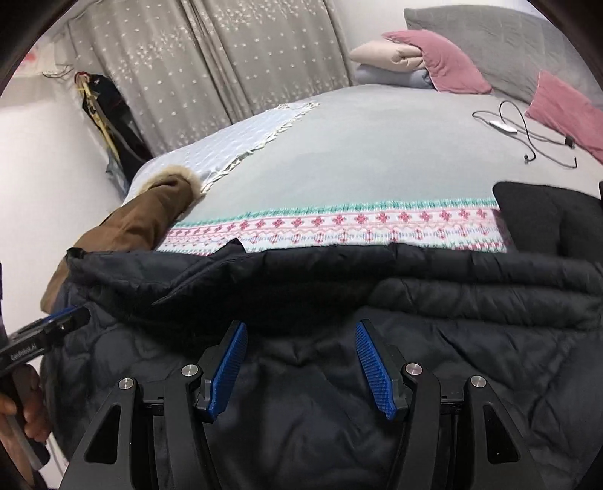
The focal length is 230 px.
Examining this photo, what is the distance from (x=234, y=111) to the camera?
1.694 meters

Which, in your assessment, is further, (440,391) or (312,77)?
(312,77)

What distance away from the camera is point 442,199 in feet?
0.963

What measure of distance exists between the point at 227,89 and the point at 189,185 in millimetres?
1781

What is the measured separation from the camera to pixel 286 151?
0.551 metres

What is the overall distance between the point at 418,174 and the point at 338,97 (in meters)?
0.868

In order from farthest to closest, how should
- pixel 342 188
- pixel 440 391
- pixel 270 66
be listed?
pixel 270 66
pixel 342 188
pixel 440 391

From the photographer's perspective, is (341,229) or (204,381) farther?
(341,229)

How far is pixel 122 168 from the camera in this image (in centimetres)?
145.2

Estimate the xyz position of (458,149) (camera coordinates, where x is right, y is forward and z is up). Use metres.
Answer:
(0.346, 0.385, 0.254)

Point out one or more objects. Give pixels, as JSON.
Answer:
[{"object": "cable", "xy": [528, 132]}, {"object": "quilted black puffer coat", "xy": [339, 377]}]

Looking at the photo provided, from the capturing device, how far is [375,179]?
365mm

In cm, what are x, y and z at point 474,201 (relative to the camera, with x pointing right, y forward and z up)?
(25.9, 27.1, 9.5)

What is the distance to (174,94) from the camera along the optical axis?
137.0 centimetres

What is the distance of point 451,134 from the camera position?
44.1cm

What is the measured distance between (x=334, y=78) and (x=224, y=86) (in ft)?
3.595

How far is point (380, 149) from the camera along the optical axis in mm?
443

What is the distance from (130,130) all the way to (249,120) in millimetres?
1290
